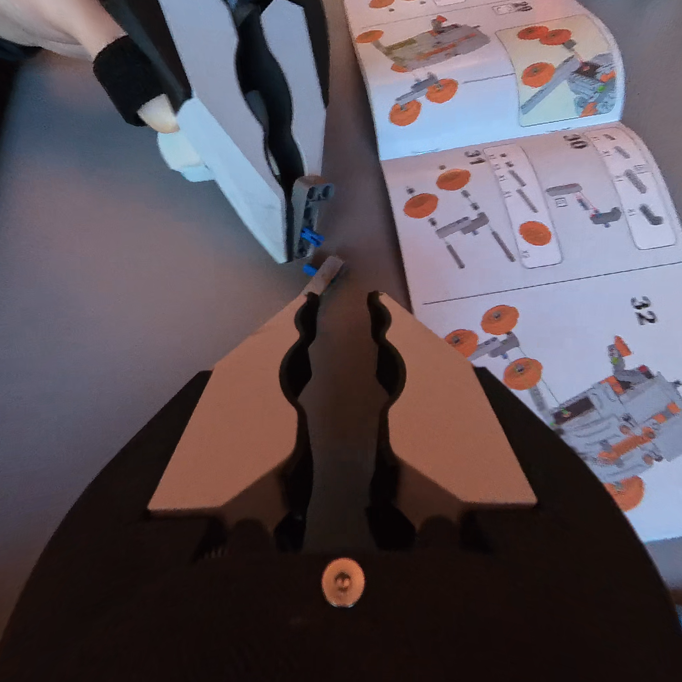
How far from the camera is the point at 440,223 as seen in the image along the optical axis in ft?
0.55

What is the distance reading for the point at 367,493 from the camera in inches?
5.71

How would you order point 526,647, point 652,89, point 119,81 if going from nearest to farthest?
point 526,647, point 119,81, point 652,89

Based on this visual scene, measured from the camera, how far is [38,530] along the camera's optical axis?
151mm

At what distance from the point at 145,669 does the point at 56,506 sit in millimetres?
145

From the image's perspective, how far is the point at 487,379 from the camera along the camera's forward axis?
91 millimetres

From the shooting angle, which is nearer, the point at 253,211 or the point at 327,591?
the point at 327,591

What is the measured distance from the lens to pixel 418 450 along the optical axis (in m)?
0.07

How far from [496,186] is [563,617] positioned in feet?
0.56

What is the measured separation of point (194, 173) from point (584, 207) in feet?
0.58

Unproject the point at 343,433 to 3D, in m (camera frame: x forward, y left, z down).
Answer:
(0.152, -0.001, 0.038)

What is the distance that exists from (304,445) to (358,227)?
129 millimetres

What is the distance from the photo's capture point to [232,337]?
6.61 inches

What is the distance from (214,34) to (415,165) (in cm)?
10.1

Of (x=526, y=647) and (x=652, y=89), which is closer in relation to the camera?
(x=526, y=647)

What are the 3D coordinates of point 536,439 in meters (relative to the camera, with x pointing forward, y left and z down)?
(0.076, -0.040, 0.020)

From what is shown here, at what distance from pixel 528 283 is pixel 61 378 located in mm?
214

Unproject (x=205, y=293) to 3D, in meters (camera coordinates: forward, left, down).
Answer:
(0.175, 0.064, -0.023)

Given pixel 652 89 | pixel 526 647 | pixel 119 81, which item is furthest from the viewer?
pixel 652 89

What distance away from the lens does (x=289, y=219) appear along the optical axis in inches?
5.76

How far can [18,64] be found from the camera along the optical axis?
232 millimetres

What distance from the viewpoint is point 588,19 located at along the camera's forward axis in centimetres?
18.3
